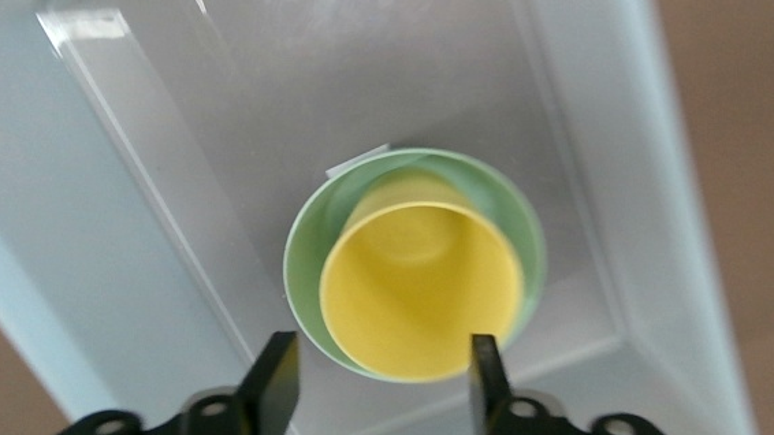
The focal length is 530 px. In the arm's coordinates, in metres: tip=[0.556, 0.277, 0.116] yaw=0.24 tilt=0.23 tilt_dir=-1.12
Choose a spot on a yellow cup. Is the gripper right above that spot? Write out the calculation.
Yellow cup: pixel (420, 275)
Going straight down, the gripper lands at: (386, 217)
Offset right in the picture ~ 0.016 m
Offset up in the picture ~ -0.023 m
Picture right, in the arm's axes = (cos(yaw), sin(yaw)) = (cos(0.24), sin(0.24)) = (0.971, 0.238)
Picture up, in the arm's axes = (-sin(yaw), cos(yaw)) = (-0.238, 0.971)
Move = offset right * picture right + offset up * picture up = 0.016 * (0.971, 0.238) + (-0.023) * (-0.238, 0.971) = (0.021, -0.019) m
Goal = tip + move = (0.556, 0.277) + (0.021, -0.019) = (0.577, 0.258) m
Length of the move = sqrt(0.021**2 + (-0.019)**2) = 0.028 m
Lined up (within 0.02 m)? 0.028 >= 0.02, so no
